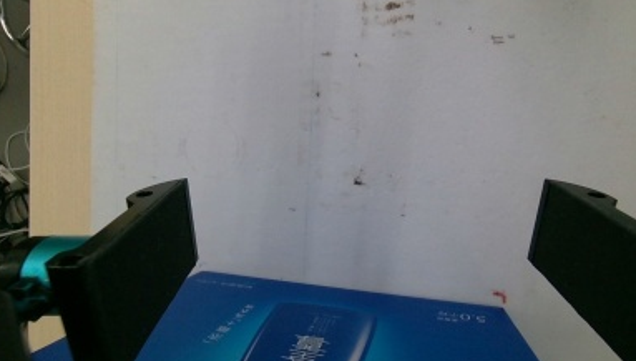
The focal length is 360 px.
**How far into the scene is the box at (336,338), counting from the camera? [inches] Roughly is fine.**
Approx. 8 in

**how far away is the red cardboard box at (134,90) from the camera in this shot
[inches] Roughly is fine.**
No red cardboard box in this image

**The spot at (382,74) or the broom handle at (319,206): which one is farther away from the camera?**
Can't see any broom handle

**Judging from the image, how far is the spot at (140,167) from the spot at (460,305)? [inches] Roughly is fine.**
Approx. 11 in

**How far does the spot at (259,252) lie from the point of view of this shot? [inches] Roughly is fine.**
Approx. 12 in

